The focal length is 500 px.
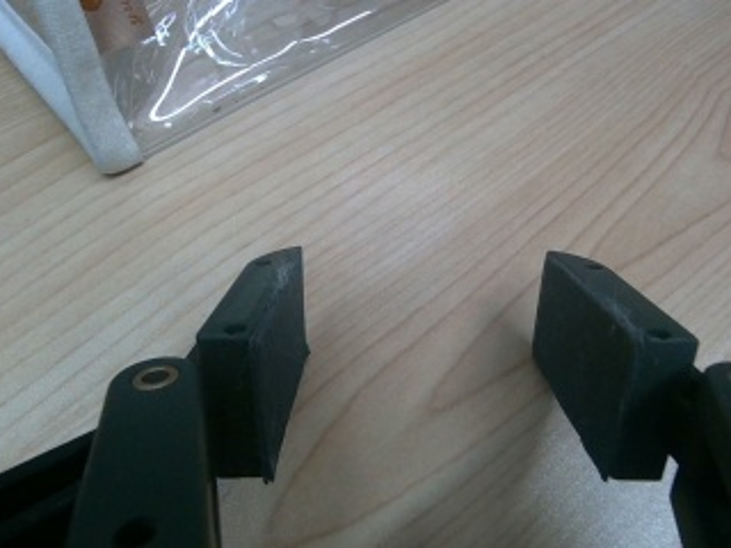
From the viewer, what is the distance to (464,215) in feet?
0.411

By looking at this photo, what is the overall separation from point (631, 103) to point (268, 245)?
11.3 cm

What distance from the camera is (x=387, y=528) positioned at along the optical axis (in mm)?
91

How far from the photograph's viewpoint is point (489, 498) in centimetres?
9.3

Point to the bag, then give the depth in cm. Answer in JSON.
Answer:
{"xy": [177, 69], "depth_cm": 15.1}

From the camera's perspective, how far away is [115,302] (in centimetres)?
11.4

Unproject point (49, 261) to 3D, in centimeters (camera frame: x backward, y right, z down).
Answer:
(-12.0, -7.6, -0.3)

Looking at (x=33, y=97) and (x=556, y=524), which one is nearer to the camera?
(x=556, y=524)

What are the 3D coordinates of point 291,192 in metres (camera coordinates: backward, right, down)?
(-0.129, -0.019, -0.021)

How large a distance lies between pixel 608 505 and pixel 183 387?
0.080 meters

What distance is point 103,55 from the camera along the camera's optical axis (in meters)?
0.123

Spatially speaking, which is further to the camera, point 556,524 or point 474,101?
point 474,101

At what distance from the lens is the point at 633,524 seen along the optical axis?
91mm

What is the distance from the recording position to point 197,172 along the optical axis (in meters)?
0.133

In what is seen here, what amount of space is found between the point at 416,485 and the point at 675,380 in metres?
0.050

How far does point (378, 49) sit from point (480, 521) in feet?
0.446

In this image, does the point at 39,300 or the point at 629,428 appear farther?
the point at 39,300

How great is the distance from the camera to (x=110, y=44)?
12.0cm
